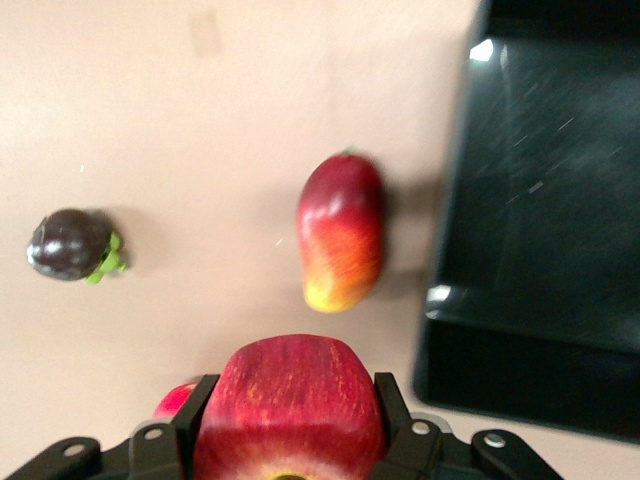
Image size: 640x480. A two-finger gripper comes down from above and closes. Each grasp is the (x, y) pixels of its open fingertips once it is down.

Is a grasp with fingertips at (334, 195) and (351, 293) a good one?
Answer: No

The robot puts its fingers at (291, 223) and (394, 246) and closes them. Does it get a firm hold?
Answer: Yes

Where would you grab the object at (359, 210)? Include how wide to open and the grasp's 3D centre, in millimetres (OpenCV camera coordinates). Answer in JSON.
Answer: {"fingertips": [[288, 234], [398, 231]], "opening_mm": 83, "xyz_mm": [14, -8, 288]}

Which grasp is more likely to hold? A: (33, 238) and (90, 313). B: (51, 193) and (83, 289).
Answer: B

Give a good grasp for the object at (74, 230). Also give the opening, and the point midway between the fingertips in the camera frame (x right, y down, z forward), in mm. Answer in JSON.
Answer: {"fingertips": [[55, 202], [94, 289]], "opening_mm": 82, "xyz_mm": [-219, 3, 340]}

